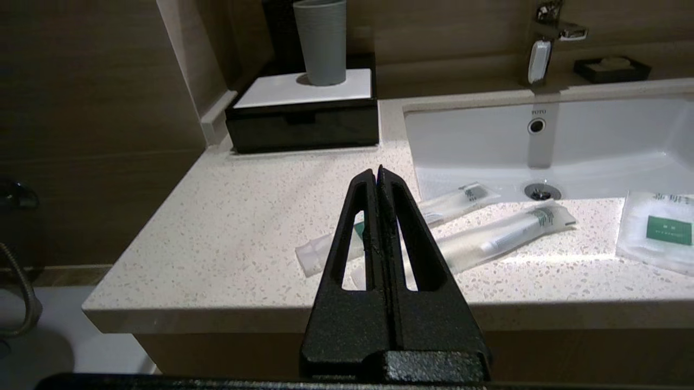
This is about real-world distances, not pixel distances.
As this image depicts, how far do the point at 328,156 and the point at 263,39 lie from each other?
0.342 metres

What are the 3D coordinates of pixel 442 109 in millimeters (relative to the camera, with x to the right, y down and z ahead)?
(167, -158, 625)

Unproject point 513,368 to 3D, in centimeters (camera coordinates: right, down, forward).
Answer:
(16.0, 16.4, 33.9)

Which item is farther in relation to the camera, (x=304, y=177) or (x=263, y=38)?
(x=263, y=38)

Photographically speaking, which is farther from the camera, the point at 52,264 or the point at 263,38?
the point at 52,264

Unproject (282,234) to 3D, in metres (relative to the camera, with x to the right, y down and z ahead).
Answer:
(-0.069, 0.037, 0.372)

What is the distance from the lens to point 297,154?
0.511 meters

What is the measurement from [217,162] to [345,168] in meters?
0.192

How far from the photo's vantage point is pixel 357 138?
1.654 feet

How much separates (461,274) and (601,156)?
0.515m

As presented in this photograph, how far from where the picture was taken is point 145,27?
1.493ft

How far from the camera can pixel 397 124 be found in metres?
0.566

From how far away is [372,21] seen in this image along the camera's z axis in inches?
25.86

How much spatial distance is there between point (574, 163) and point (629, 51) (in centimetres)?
23.3

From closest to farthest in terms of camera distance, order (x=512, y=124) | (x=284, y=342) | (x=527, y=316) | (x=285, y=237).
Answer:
1. (x=527, y=316)
2. (x=284, y=342)
3. (x=285, y=237)
4. (x=512, y=124)

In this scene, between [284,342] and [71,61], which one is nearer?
[284,342]

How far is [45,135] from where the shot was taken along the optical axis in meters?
0.566

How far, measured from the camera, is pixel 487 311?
0.284 meters

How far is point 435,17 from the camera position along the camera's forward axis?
2.112 ft

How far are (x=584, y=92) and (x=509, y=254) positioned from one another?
444 mm

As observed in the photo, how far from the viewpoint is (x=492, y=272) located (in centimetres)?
30.3

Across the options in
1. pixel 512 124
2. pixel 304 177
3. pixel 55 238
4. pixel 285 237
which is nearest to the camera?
pixel 285 237
